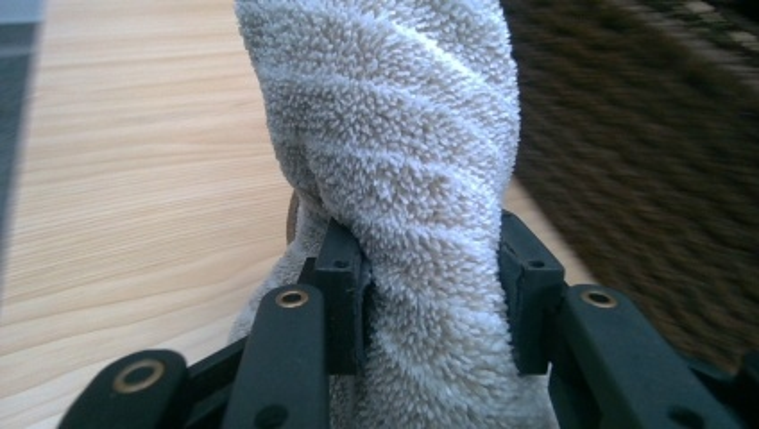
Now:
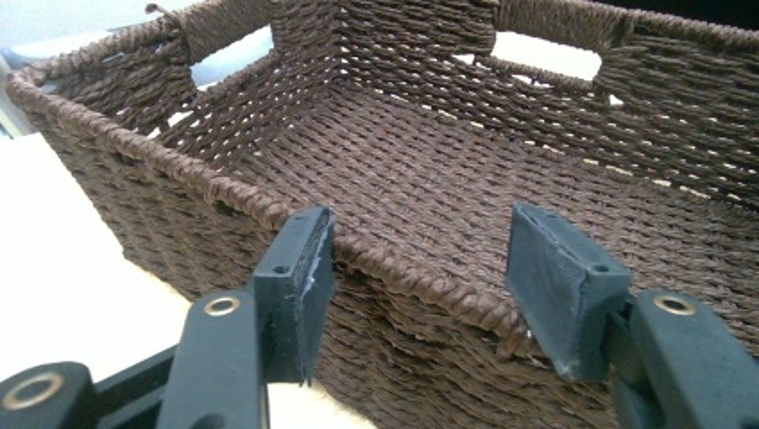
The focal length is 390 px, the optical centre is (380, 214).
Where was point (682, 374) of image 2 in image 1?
on the gripper
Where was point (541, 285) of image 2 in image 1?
on the gripper
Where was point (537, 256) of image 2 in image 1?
on the gripper
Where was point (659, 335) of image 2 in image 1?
on the gripper
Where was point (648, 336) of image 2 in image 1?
on the gripper
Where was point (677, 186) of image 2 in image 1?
out of view
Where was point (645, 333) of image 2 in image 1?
on the gripper
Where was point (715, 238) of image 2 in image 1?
out of view
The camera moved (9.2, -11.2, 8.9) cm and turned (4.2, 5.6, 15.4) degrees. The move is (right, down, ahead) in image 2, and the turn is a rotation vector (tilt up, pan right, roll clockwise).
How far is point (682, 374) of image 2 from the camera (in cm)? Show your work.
In image 1: it moves with the camera, so can't triangulate
Depth by eye ≈ 5.1 cm
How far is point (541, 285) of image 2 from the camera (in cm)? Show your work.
In image 1: it moves with the camera, so can't triangulate
Depth by eye ≈ 8.4 cm
